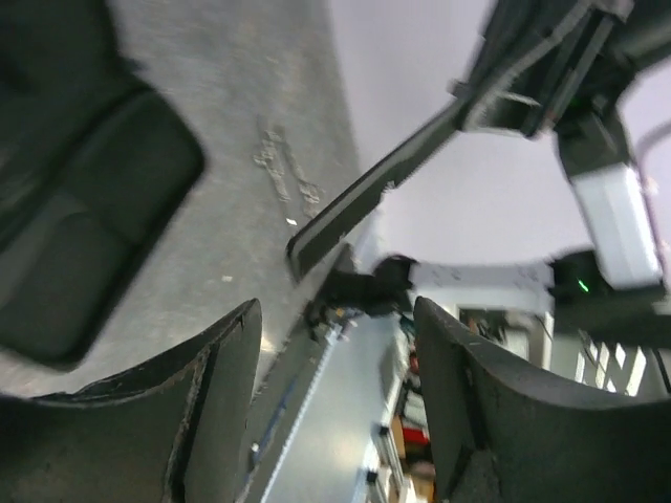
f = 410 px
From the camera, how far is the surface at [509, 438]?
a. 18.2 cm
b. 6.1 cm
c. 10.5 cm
b
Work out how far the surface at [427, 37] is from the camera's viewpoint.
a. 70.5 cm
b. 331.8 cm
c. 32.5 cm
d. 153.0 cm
a
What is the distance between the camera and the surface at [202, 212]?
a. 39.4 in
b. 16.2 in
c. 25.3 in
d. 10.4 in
b
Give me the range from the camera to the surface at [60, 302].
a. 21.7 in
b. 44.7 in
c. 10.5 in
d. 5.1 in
c
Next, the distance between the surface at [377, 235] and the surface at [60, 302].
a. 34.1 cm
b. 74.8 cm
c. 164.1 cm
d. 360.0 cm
b
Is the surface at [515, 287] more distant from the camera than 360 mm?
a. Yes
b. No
a
